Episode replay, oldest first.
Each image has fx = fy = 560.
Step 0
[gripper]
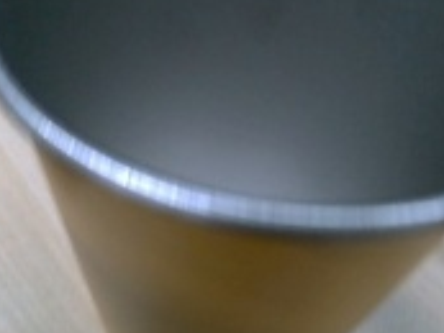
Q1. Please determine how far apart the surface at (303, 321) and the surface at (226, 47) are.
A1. 0.073 m.

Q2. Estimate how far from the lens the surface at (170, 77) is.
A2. 0.132 m.

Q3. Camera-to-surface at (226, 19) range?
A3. 0.127 m.

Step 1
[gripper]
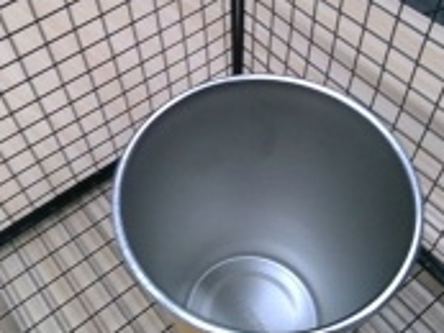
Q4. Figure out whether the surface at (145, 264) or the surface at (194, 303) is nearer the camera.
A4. The surface at (145, 264).

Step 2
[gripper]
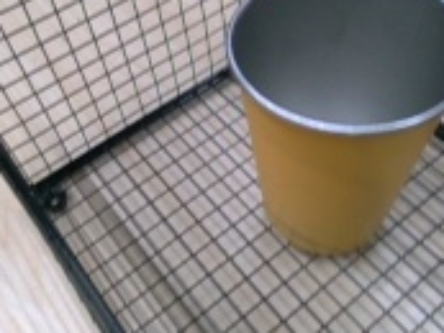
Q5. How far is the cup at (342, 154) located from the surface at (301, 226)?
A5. 0.071 m.

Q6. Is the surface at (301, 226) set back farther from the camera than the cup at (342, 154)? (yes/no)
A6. Yes.

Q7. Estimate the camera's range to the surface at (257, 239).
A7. 0.284 m.

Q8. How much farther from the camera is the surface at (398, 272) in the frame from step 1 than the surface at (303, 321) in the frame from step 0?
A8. 0.064 m.

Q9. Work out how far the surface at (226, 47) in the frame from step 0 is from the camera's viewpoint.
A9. 0.131 m.

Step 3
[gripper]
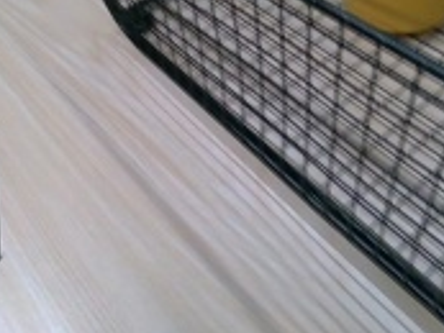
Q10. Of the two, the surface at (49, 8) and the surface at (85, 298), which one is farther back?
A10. The surface at (49, 8).

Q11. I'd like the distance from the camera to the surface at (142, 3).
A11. 0.325 m.

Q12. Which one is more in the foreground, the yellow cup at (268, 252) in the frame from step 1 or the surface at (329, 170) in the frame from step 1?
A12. The surface at (329, 170) in the frame from step 1.

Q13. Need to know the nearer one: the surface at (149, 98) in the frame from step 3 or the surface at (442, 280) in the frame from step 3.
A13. The surface at (442, 280) in the frame from step 3.

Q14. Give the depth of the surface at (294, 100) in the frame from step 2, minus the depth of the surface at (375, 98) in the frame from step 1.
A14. -0.049 m.

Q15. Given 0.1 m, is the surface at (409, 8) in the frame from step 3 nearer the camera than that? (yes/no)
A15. No.

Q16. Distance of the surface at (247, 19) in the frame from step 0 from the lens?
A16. 0.128 m.

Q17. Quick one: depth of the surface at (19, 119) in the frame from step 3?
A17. 0.289 m.

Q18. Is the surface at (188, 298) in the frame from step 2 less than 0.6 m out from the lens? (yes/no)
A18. Yes.

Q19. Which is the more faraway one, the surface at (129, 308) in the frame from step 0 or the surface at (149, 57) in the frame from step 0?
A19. The surface at (149, 57) in the frame from step 0.

